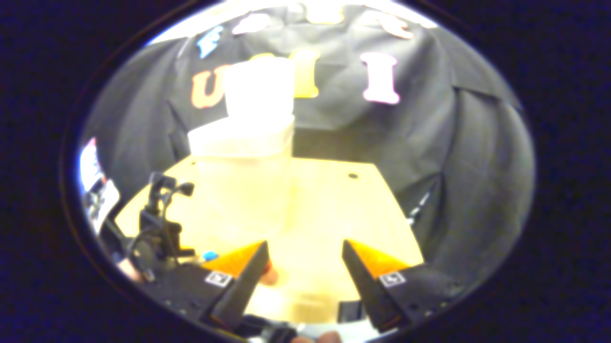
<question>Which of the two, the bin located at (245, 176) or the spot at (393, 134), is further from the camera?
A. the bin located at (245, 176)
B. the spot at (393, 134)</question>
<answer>B.</answer>
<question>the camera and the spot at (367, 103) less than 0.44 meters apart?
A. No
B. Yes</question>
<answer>A.</answer>
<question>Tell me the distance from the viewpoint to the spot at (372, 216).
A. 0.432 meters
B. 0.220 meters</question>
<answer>A.</answer>
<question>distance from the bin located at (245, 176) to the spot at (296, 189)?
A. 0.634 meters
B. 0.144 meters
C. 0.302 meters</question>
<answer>C.</answer>
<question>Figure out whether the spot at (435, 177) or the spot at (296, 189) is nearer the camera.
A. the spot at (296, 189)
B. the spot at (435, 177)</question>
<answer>A.</answer>
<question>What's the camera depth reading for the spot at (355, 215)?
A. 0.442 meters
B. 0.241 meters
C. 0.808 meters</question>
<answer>A.</answer>
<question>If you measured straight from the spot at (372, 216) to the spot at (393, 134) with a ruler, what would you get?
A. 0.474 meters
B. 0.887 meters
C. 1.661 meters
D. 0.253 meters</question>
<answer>A.</answer>
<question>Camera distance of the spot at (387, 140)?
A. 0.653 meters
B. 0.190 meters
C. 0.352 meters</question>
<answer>A.</answer>
